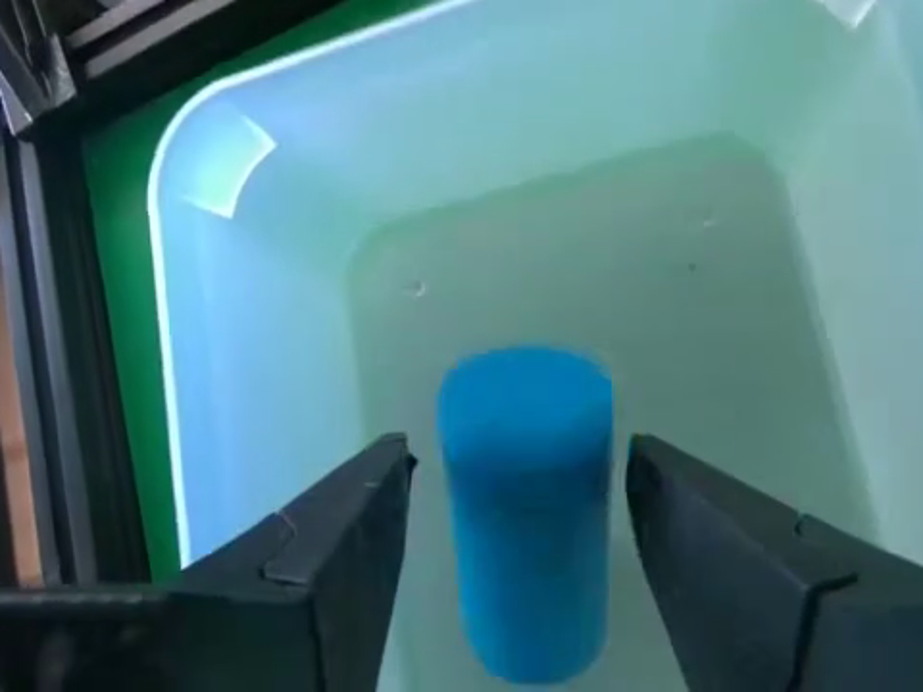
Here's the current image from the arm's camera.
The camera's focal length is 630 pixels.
The teal bin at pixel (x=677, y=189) — how far ahead of the fingertips along the approach axis? Don't use digits.

fifty-eight millimetres

Estimate the distance from the camera to the blue block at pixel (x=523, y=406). Don't use digits.

one hundred millimetres

Lining up with the teal bin — what's the left/right and up/down move for the gripper? Don't use digits.

forty-one millimetres right, forty-one millimetres up

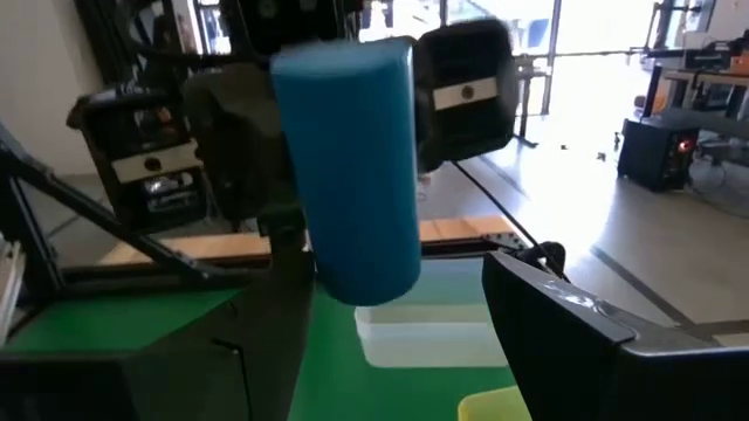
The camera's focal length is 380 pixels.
The yellow bin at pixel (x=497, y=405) — how far ahead of the fingertips along the approach axis? Don't use digits.

one hundred thirty-seven millimetres

Estimate the distance from the camera to the blue cylinder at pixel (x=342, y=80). Don't use digits.

seventy-four millimetres

Lining up with the yellow bin — what's the left/right and up/down move for the gripper? Don't use digits.

ninety-one millimetres right, two hundred three millimetres down

